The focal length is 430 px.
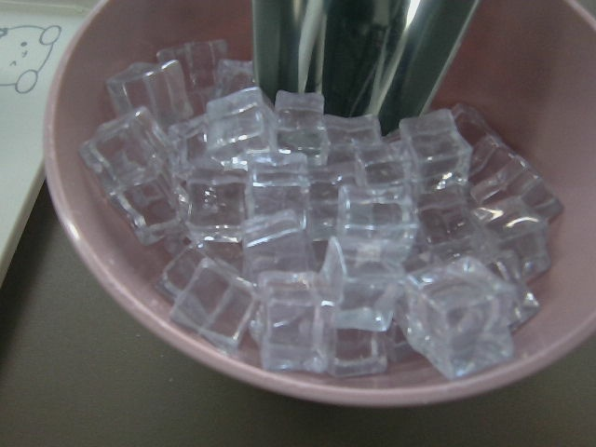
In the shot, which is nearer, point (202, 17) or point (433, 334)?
point (433, 334)

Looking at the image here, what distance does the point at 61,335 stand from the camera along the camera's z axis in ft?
0.654

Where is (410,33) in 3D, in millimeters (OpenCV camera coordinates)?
(38, -66, 148)

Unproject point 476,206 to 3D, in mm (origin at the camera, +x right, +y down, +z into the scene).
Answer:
(72, -8, 176)

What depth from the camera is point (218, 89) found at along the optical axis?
188 millimetres

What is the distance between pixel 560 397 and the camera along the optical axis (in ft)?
0.633

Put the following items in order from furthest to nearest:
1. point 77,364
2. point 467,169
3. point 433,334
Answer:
point 77,364
point 467,169
point 433,334

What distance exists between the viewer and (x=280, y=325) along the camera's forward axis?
133 millimetres

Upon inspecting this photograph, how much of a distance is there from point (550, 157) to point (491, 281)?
0.090m

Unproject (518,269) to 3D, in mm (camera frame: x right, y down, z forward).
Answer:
(79, 16, 155)

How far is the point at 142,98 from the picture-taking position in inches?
6.55

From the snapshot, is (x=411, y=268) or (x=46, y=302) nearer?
(x=411, y=268)

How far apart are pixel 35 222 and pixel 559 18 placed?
258 millimetres

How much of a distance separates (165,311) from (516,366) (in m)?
0.093

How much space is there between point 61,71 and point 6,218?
118 millimetres

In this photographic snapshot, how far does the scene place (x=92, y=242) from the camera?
11.8 centimetres

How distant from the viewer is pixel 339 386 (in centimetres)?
10.5

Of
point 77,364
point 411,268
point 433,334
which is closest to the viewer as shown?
point 433,334

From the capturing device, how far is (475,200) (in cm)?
17.9

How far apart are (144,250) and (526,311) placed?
130 mm

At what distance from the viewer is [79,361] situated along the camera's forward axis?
0.194 metres

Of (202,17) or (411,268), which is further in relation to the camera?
(202,17)

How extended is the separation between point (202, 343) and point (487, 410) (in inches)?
5.59
